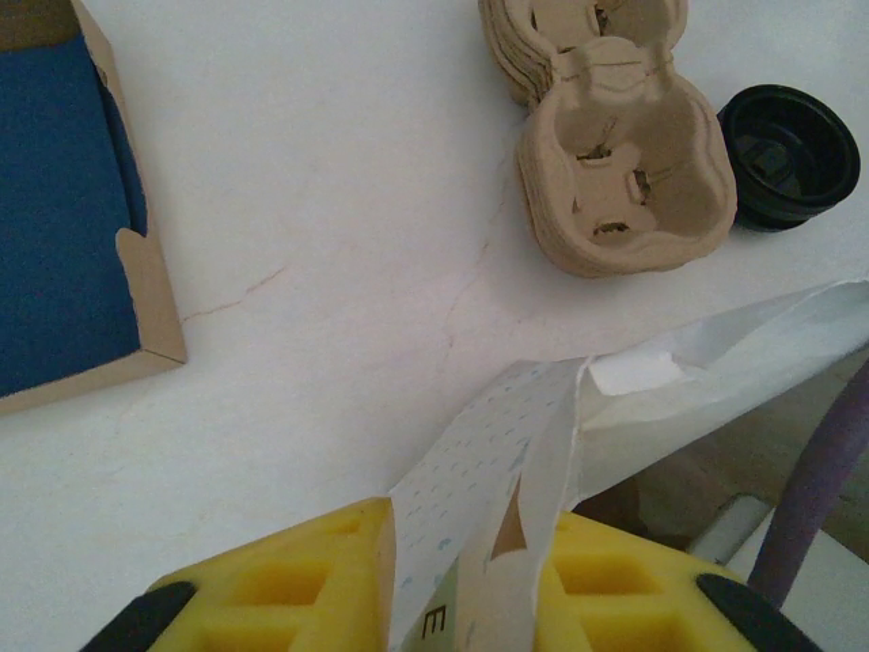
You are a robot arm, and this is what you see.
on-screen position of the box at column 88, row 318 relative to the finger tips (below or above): above
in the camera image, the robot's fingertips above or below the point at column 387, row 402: below
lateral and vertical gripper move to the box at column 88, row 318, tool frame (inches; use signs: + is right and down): (-7.5, 1.9)
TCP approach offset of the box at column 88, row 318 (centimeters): 19.0
